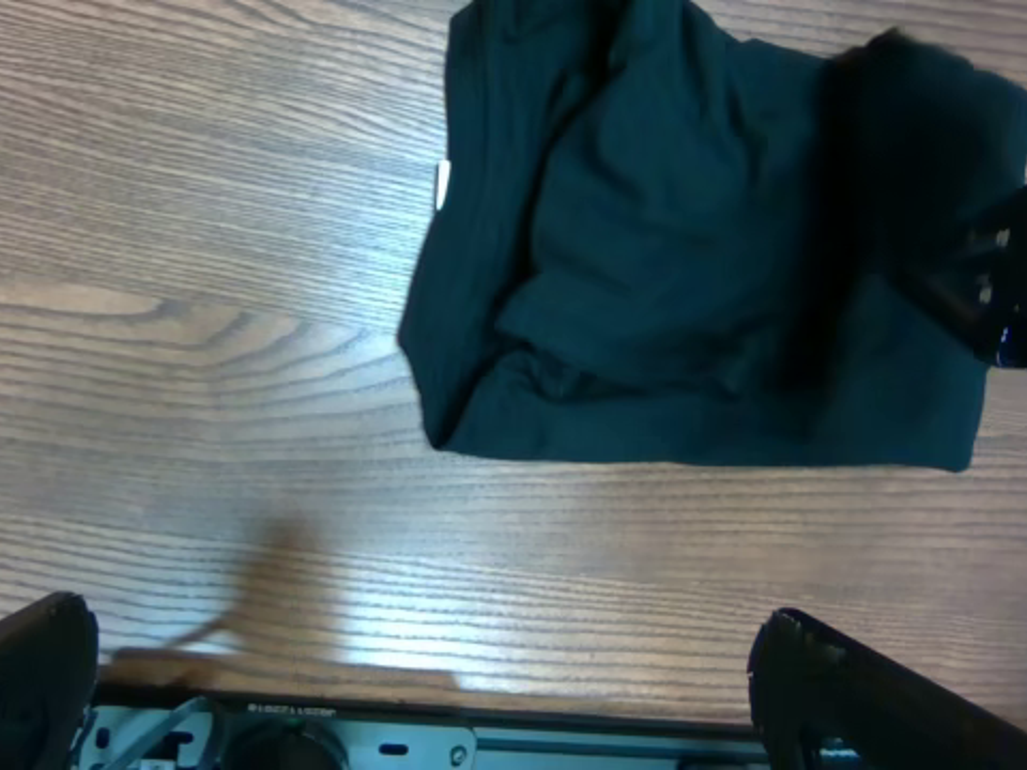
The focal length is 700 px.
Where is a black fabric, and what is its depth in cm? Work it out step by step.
Location: (655, 317)
Endpoints: (682, 459), (744, 43)
Span in pixels = sqrt((744 - 682)^2 + (459 - 43)^2) = 421 px
True span ≈ 22.7 cm
Depth = focal length * true span / span in pixels = 700 * 22.7 / 421 = 37.7 cm
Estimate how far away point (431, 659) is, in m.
0.395
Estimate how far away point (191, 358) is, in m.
0.355
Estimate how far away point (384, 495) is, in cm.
38.0
